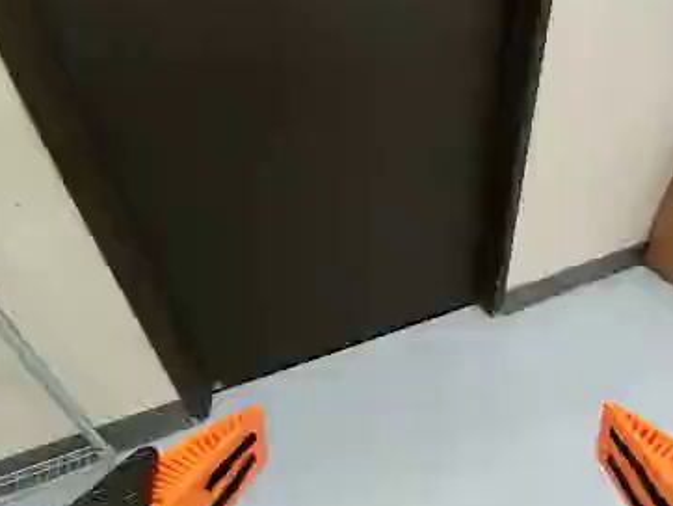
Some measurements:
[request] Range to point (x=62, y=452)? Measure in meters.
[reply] 1.133 m
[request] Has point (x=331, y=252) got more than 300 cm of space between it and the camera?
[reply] no
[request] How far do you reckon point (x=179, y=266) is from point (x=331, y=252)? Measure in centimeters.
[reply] 35.6 cm
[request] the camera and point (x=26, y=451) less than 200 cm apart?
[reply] yes
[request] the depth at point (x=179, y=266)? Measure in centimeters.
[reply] 109.4 cm
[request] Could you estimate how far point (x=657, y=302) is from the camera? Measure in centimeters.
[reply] 132.0 cm
